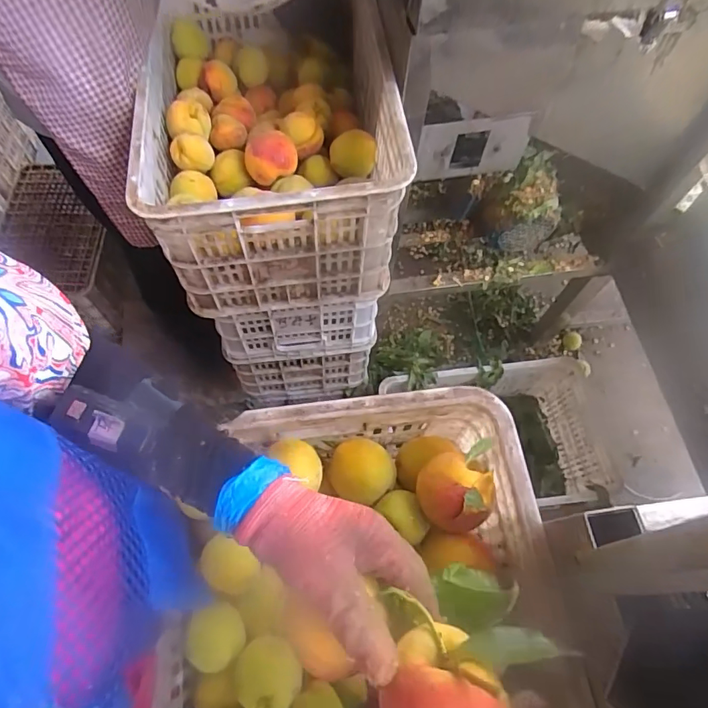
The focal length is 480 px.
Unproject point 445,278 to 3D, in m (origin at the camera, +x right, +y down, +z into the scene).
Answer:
(0.209, -0.177, 1.173)

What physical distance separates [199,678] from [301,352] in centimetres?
69.3

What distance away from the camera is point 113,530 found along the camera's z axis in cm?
25.8

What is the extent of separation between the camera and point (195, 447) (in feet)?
1.025

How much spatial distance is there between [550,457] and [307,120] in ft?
3.741

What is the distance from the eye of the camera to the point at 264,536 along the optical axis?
283 mm

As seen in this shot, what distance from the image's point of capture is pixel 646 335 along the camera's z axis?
4.292ft

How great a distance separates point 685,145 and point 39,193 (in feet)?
5.700

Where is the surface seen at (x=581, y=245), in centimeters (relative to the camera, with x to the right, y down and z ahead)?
(55.5, -26.8, 125.8)

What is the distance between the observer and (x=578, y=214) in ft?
3.938

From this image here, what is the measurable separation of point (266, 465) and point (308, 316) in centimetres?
63.1

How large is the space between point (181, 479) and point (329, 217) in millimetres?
406

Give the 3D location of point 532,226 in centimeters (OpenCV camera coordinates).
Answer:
(38.3, -27.9, 109.9)

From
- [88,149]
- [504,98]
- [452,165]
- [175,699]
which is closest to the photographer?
[175,699]

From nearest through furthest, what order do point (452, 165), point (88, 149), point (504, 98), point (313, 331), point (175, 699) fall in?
1. point (175, 699)
2. point (88, 149)
3. point (504, 98)
4. point (452, 165)
5. point (313, 331)

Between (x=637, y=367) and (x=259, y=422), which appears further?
(x=637, y=367)

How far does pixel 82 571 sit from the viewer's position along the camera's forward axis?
8.69 inches

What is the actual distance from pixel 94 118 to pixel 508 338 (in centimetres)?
128.4

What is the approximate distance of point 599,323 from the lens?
1628mm

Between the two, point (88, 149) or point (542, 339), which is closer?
point (88, 149)

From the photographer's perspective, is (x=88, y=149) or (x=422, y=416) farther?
(x=88, y=149)

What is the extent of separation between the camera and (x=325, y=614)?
263 mm

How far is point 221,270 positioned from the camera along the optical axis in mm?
694
